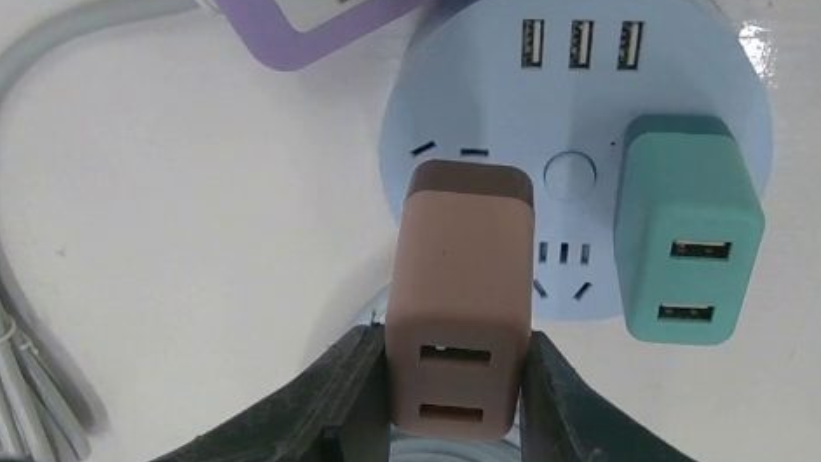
Operator: What's the brown USB plug seen at (461, 290)'s width, in centimeters? Answer in JSON.
Robot: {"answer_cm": 2.5}
Operator: Tell me the distance between the camera and the brown USB plug seen at (461, 290). In centimeters, please. Answer in JSON.
Robot: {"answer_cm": 12.2}
Operator: how long is the thing, the brown USB plug seen at (461, 290)
In centimeters, please. Answer in JSON.
Robot: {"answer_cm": 5.5}
